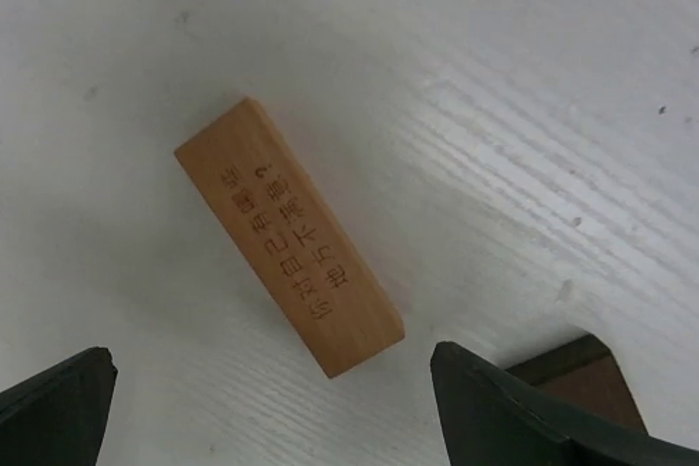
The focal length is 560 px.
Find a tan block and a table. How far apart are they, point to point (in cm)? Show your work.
Tan block: pixel (289, 255), depth: about 14.8 cm
Table: pixel (7, 111), depth: about 16.0 cm
Offset in the image plane: about 9.2 cm
Depth offset = 16.0 - 14.8 = 1.2 cm
Straight-line distance = sqrt(offset in the image plane^2 + depth offset^2) = sqrt(9.2^2 + 1.2^2) = 9.3 cm
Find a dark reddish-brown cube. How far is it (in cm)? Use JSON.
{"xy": [577, 369], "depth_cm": 14.6}
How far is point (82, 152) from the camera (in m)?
0.160
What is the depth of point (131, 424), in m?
0.183
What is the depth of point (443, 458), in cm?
17.2
